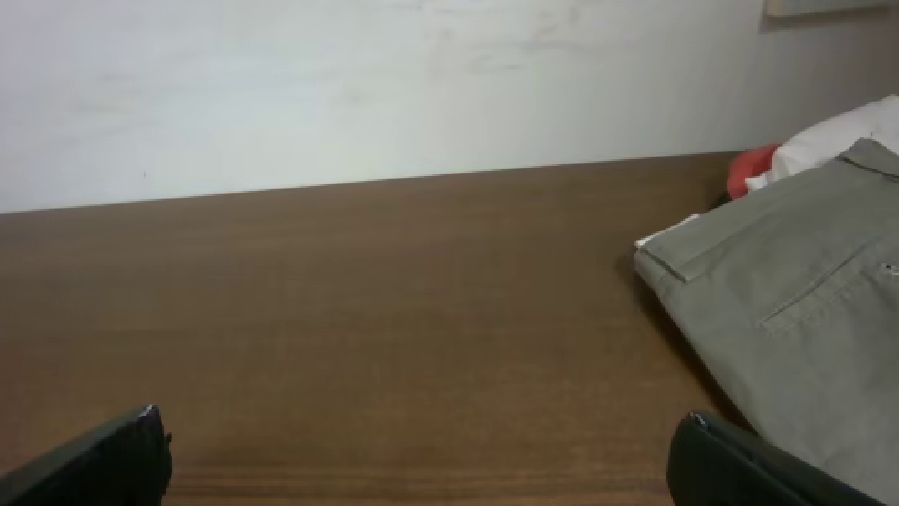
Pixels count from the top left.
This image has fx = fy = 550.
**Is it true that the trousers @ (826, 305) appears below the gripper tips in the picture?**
No.

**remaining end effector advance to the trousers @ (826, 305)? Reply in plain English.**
Along the tool axis, the trousers @ (826, 305) sit beyond the tool tip by 20.3 cm.

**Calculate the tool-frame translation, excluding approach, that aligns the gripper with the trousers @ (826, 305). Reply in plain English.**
In the tool frame, pointing the fingers straight at the trousers @ (826, 305) calls for a shift of 24.0 cm to the right and 9.9 cm down.

